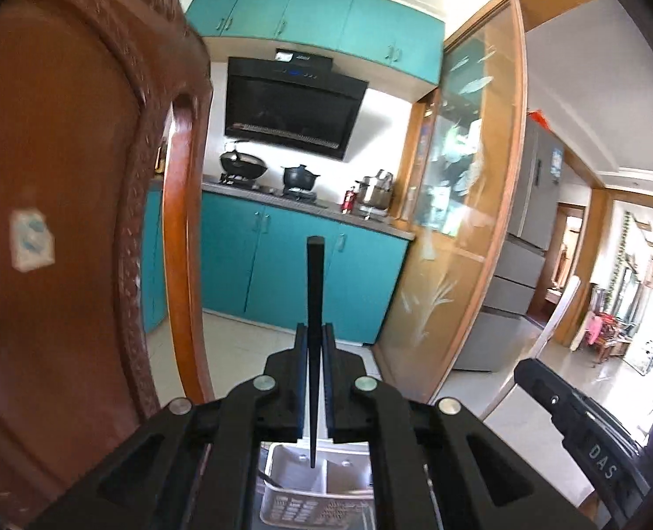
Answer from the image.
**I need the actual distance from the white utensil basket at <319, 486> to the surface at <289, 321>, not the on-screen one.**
136 cm

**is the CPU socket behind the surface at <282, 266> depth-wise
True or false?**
I can't see the CPU socket here.

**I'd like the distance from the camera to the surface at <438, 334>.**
103 cm

